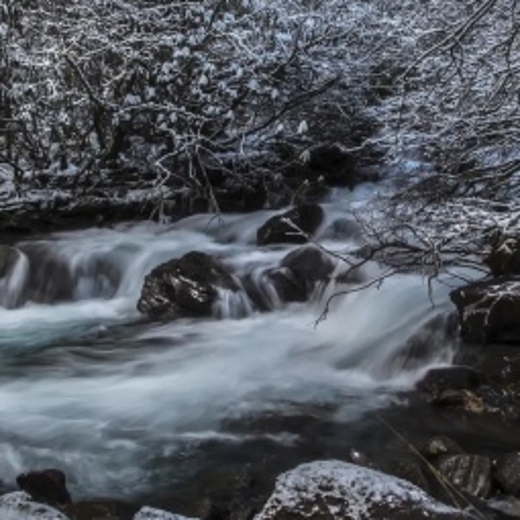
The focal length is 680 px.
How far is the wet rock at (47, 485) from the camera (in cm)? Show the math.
Edges: (17, 487), (67, 487)
Actual size ≈ 29.0 cm
Size in pixels = 67 − 17 = 50 px
Depth = focal length × actual size / size in pixels = 680 × 29.0 / 50 = 394.4 cm
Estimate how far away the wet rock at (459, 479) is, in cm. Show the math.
Edges: (434, 470), (492, 470)
Actual size ≈ 30.6 cm
Size in pixels = 492 − 434 = 58 px
Depth = focal length × actual size / size in pixels = 680 × 30.6 / 58 = 358.8 cm
